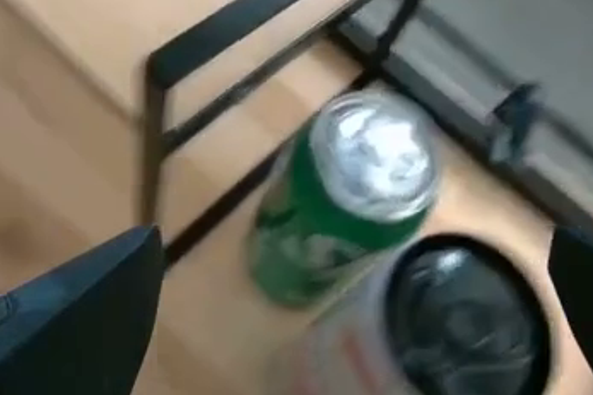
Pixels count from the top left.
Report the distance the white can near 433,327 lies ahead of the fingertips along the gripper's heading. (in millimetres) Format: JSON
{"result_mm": 28}
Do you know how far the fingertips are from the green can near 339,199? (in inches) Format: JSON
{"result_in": 3.5}
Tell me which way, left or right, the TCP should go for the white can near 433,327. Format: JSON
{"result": "right"}
